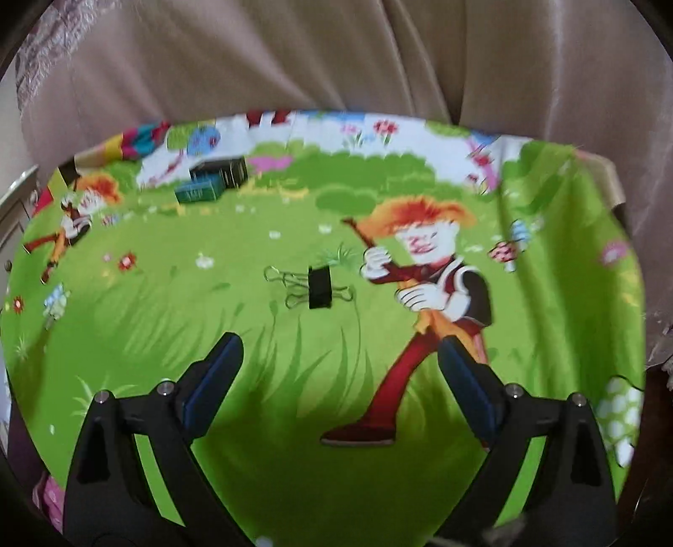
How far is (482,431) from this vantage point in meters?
0.06

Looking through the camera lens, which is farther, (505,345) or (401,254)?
(401,254)

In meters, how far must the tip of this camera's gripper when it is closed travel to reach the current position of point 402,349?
0.05

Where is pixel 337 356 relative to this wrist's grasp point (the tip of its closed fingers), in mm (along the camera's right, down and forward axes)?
(-2, 23, 29)

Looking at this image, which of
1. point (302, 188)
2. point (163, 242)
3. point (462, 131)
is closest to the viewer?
point (163, 242)

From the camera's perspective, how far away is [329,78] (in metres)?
0.37

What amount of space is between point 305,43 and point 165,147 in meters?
0.42

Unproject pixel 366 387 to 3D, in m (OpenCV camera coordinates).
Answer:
(0.016, 0.074, 0.142)

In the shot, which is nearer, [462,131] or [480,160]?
[480,160]

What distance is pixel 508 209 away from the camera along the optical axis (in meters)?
0.23

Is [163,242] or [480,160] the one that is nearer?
[163,242]

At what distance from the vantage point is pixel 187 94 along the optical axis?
40.8 cm

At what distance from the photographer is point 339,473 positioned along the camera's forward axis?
0.10 metres

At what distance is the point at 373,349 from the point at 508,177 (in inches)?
10.08

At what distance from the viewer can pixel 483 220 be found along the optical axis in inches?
10.02

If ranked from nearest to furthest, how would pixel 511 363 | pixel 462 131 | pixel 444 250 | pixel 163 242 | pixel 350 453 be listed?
1. pixel 350 453
2. pixel 511 363
3. pixel 444 250
4. pixel 163 242
5. pixel 462 131

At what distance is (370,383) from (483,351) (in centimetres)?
8.2

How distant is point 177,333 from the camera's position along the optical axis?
16.9cm

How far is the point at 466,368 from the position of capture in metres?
0.09

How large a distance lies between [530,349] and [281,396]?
177 millimetres

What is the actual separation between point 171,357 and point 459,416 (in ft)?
0.66

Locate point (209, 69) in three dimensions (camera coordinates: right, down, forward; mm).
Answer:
(-254, -378, 350)

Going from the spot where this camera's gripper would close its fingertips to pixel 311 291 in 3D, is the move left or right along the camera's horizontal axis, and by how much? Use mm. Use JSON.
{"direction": "left", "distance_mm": 21}

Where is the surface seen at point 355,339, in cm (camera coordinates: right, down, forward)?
(1.0, 5.1, 16.7)

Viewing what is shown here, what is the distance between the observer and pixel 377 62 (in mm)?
319

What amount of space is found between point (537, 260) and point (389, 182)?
0.20 metres

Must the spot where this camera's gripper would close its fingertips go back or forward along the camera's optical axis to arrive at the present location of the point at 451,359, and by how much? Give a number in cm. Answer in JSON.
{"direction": "back", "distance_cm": 3.0}
